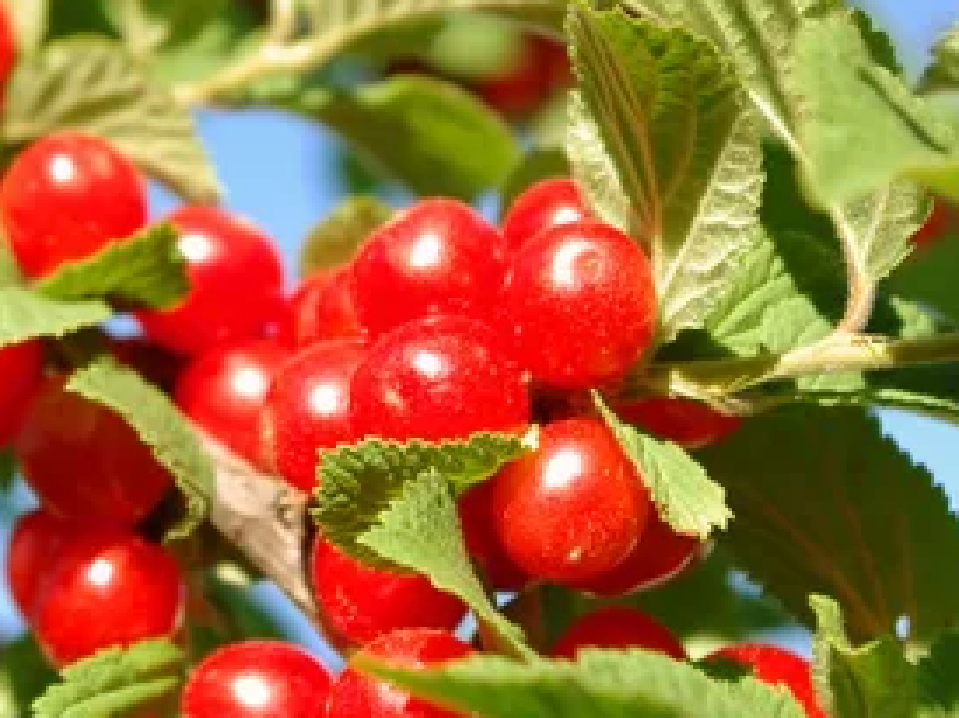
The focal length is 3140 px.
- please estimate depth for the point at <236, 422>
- It's roughly 24.7 centimetres from the lens.
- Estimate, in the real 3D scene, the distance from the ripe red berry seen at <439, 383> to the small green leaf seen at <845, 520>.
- That's roughly 4.3 centimetres.
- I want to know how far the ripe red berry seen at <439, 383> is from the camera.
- Depth: 21.6 centimetres.
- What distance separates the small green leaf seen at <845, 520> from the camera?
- I'd estimate 23.9 centimetres.
